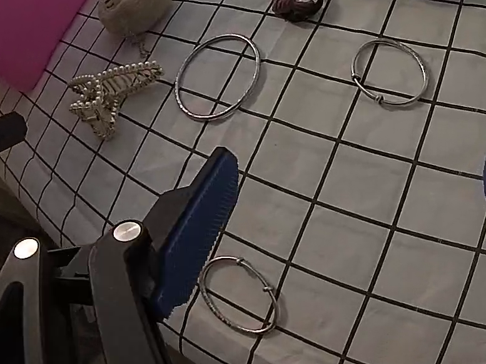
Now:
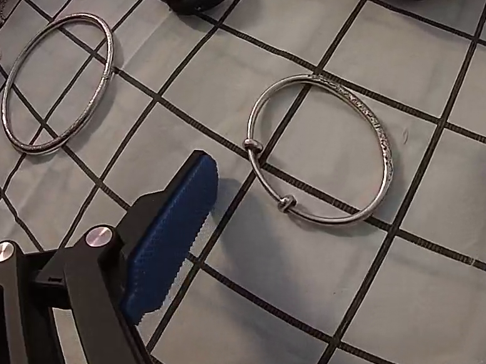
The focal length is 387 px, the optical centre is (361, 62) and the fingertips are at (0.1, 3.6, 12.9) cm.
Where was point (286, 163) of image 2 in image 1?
[374, 82]
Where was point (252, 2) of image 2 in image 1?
[334, 8]
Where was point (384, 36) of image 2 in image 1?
[410, 12]
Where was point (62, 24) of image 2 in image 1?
[208, 43]
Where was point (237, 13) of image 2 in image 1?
[328, 15]
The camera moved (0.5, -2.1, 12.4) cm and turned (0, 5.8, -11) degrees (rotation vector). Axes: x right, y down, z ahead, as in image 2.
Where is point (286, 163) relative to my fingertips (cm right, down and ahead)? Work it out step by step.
In image 1: (374, 82)
Lens distortion: small
With the camera's turn undone = (374, 82) rotated by (0, -5.8, 11) degrees = (331, 80)
Parallax in y = 80 - 163 = -83 px
Pixels from centre = 80 - 62 = 18 px
Depth = (focal length * move down - pixels from centre * move ahead) / parallax = (387 * (-2.1) - 18 * 12.4) / (-83) = (-812.7 - 223.2) / (-83) = -1035.9 / (-83) = 12.5 cm
Right of the camera ~ -2.5 cm
Down from the camera ~ 3.4 cm
From the fingertips = (right, down, depth) - fingertips = (-2.5, 3.4, 12.5) - (0.1, 3.6, 12.9) = (-2.6, -0.2, -0.4) cm
Is that point where the fingertips would close? maybe
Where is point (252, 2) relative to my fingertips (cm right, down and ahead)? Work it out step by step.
In image 1: (334, 8)
Lens distortion: too large to triangulate
Estimated depth ~ 15.4 cm
Right of the camera ~ -4.5 cm
Down from the camera ~ -2.5 cm
From the fingertips = (right, down, depth) - fingertips = (-4.5, -2.5, 15.4) - (0.1, 3.6, 12.9) = (-4.6, -6.1, 2.5) cm
Is that point where the fingertips would close? no
